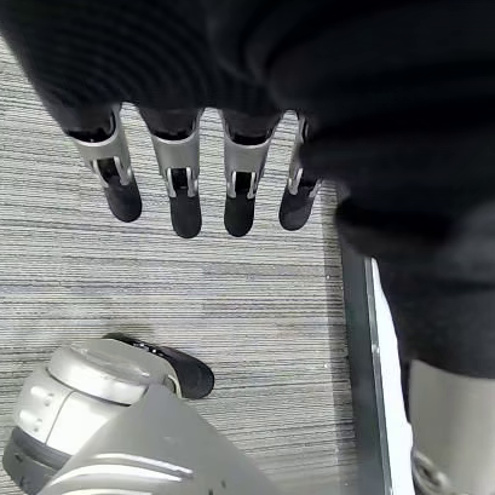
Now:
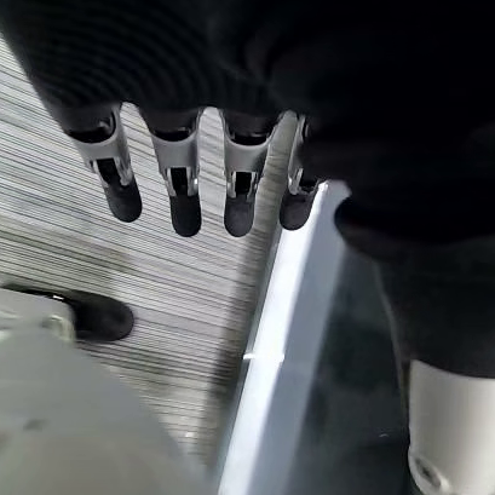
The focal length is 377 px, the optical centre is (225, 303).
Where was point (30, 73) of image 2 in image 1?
on the gripper
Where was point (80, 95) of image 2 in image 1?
on the gripper
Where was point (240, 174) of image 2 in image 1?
on the gripper
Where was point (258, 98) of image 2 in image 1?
on the gripper
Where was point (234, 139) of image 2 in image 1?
on the gripper
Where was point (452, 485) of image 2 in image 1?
on the gripper
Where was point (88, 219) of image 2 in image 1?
hidden
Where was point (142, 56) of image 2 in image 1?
on the gripper
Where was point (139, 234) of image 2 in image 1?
hidden
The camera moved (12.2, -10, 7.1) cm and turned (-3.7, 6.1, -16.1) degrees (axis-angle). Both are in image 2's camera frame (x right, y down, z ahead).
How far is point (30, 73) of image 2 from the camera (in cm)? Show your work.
Same point in image 1: it moves with the camera, so can't triangulate
Estimated depth ~ 7.6 cm
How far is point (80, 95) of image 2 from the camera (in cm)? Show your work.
Same point in image 1: it moves with the camera, so can't triangulate
Estimated depth ~ 7.9 cm
